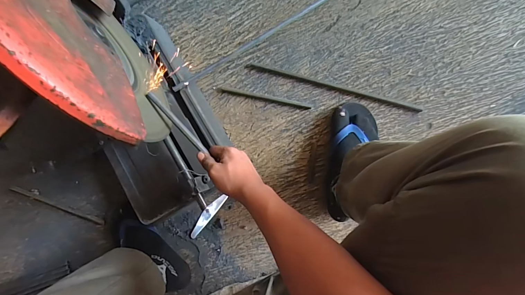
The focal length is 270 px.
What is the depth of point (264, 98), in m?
0.639
